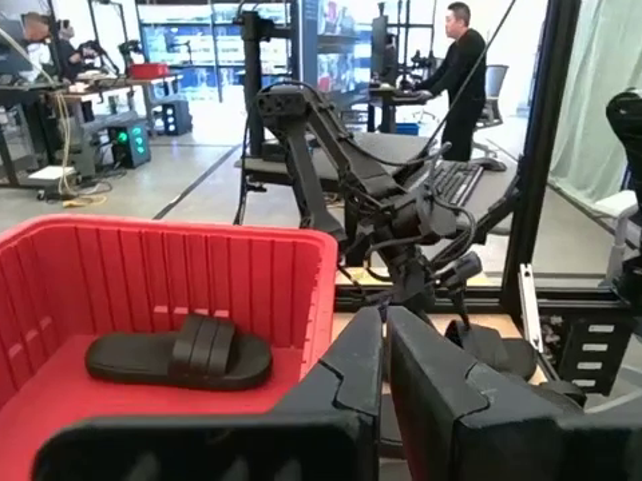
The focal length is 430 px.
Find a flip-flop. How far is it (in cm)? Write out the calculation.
Position in the image: (209, 358)
Edge pixels: (92, 343), (271, 357)
Apparent size = √((271 − 92)² + (357 − 343)²) = 180 px
Physical size ≈ 26.1 cm
Depth = focal length × physical size ÷ apparent size = 430 × 26.1 ÷ 180 = 62.4 cm
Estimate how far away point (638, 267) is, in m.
0.79
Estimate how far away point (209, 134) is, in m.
5.90
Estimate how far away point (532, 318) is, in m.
0.74
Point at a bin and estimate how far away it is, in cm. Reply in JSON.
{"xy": [78, 278], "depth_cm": 65.1}
